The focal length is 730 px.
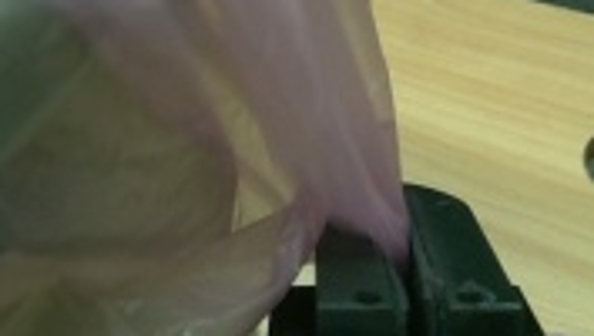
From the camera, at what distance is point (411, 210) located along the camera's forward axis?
10.3 centimetres

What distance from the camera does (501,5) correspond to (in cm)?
37.4

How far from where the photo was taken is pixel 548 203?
0.278 metres

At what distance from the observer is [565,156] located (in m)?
0.293

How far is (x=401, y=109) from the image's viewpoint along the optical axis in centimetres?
33.0

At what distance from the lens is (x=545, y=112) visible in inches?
12.31

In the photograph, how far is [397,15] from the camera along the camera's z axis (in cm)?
38.4

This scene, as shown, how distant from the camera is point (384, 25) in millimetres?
380

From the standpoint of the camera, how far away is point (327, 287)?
8.1 cm
